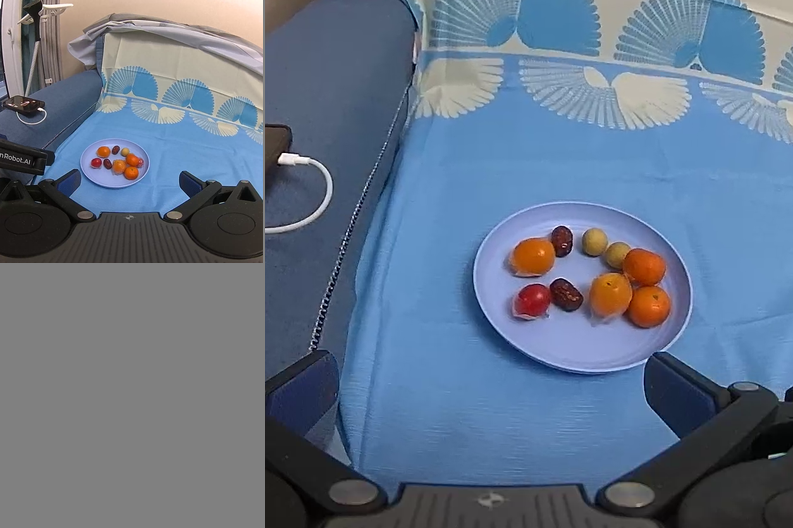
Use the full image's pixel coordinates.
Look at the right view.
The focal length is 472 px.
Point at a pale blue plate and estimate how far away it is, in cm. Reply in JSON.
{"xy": [572, 354], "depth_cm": 37.9}
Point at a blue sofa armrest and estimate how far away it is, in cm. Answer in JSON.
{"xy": [269, 225], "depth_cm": 29.4}
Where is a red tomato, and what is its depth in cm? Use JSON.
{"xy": [533, 300], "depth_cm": 38.7}
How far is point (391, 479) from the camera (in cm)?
29.6
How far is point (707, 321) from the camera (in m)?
0.400
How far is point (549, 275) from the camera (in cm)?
43.7
